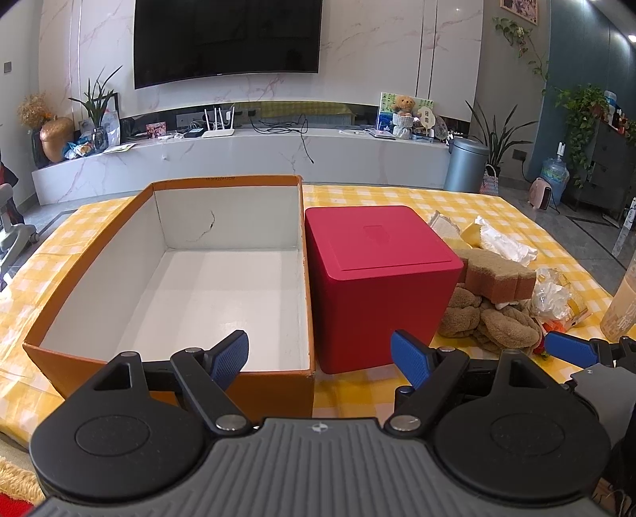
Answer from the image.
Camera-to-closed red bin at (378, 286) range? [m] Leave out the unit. 0.23
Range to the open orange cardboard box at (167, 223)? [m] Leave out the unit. 0.39
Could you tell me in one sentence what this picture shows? A two-armed gripper reaches over a table with a yellow checked cloth, an open orange-edged box, a red box and some clutter, in a living room with a marble-look wall.
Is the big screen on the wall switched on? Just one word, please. No
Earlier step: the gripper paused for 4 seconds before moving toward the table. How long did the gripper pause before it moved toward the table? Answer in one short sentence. It paused for 4 seconds.
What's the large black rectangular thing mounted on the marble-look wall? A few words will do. A flat-screen television
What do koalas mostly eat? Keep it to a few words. Eucalyptus leaves
